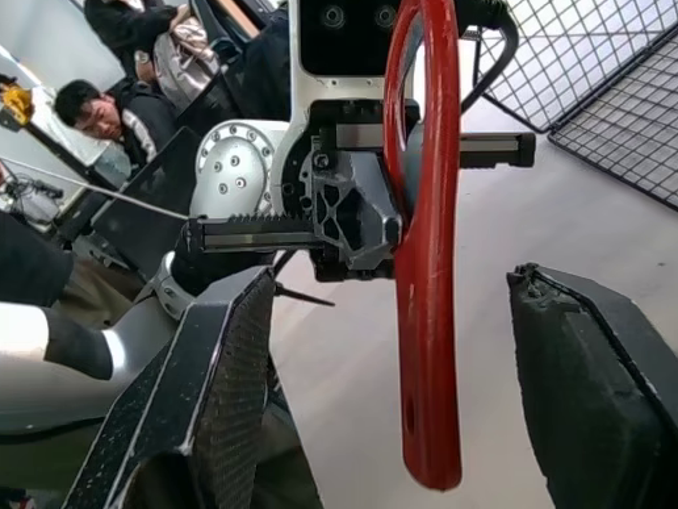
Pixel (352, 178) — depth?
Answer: approx. 5.0 inches
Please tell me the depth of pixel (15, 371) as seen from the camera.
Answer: approx. 10.5 inches
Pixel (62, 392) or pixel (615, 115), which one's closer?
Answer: pixel (62, 392)
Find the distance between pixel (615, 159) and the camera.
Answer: approx. 12.4 inches
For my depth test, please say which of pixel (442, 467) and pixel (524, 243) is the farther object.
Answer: pixel (524, 243)
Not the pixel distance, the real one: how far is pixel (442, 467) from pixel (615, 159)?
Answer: approx. 11.6 inches
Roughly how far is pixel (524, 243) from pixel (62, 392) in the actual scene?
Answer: approx. 11.1 inches
